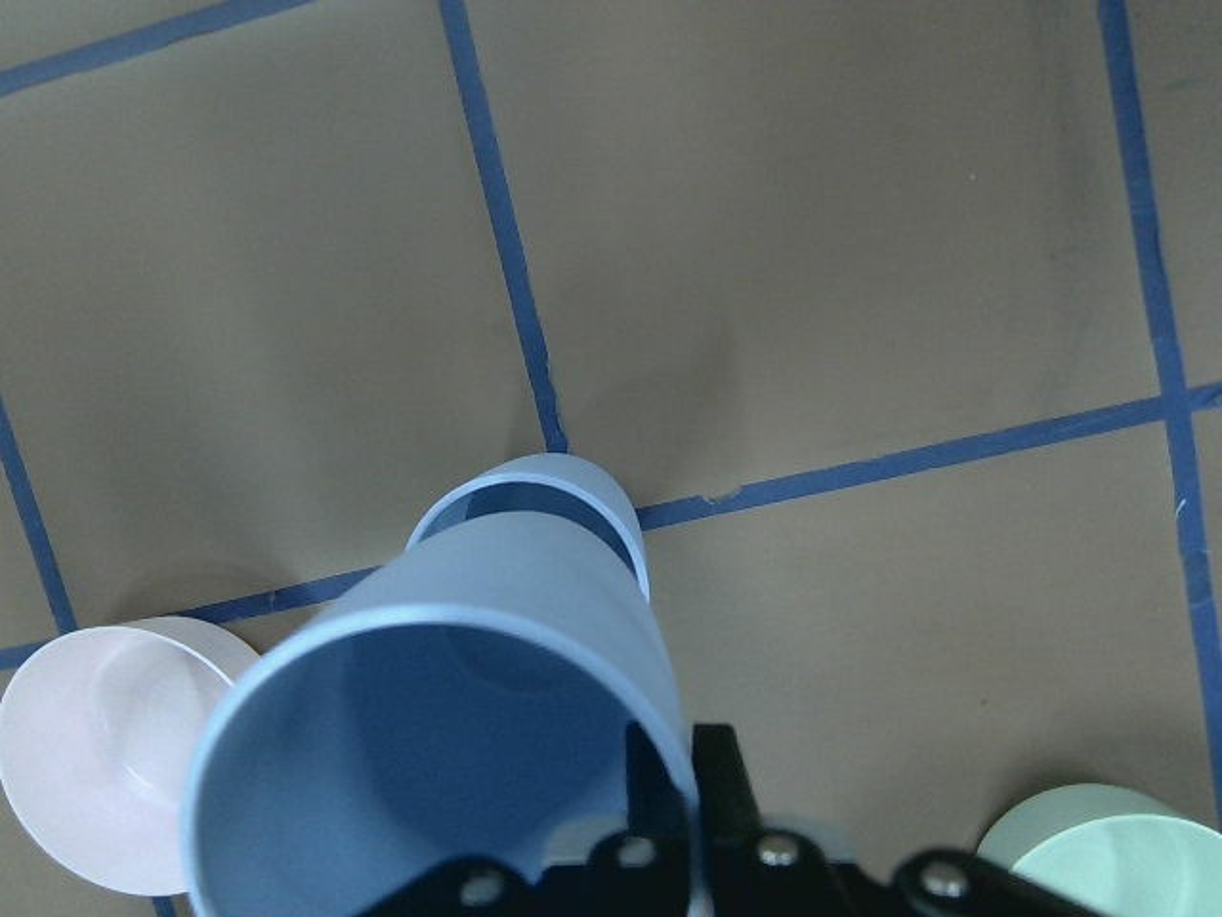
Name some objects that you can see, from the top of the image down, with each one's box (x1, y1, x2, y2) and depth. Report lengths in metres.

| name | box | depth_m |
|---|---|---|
| white plastic cup | [409, 453, 649, 598] | 0.310 |
| white plastic cup | [183, 493, 697, 917] | 0.234 |
| white plastic cup | [0, 617, 258, 896] | 0.406 |
| white plastic cup | [980, 783, 1222, 917] | 0.379 |

